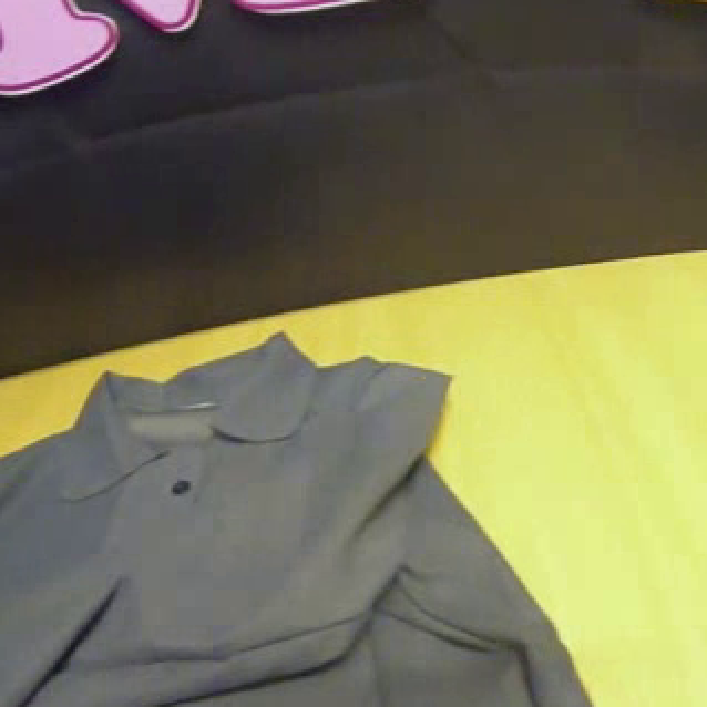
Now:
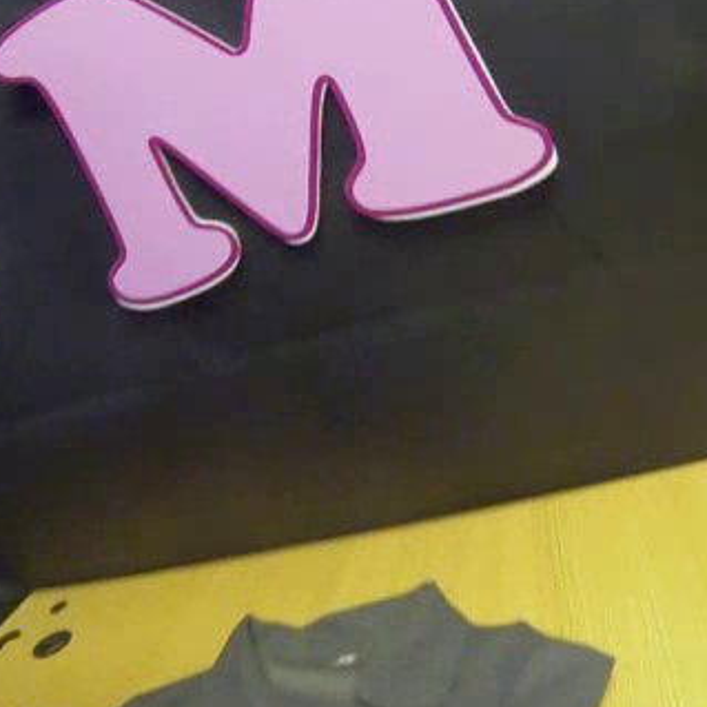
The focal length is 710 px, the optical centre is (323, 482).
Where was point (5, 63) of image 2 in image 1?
out of view
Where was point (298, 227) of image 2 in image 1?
[176, 17]
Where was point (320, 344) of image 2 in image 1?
[184, 133]
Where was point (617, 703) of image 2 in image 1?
[473, 466]
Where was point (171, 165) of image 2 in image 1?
out of view
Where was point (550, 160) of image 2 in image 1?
out of view
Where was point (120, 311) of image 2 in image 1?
out of view
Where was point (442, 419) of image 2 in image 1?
[300, 212]
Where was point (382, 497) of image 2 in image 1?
[236, 291]
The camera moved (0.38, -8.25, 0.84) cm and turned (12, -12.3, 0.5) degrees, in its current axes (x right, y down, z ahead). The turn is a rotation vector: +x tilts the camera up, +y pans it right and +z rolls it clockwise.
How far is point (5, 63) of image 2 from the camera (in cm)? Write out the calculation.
Same point in image 1: out of view, so can't triangulate
Depth ≈ 42.7 cm
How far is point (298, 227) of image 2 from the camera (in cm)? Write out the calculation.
Same point in image 1: (176, 17)
Lens distortion: too large to triangulate
Depth ≈ 50.5 cm
